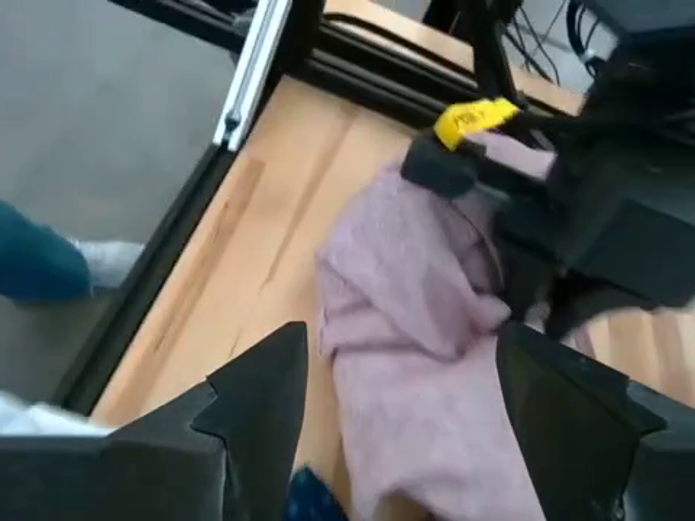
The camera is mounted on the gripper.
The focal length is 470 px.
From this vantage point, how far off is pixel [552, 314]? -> 0.230 m
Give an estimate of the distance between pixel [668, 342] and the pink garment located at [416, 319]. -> 0.273 m
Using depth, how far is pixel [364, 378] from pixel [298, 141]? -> 0.221 m
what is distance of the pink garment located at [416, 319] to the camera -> 0.237 m
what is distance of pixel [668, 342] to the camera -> 0.379 m
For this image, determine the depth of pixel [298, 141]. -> 0.385 m
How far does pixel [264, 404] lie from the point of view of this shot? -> 0.073 m
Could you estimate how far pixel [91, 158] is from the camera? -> 1.300 m
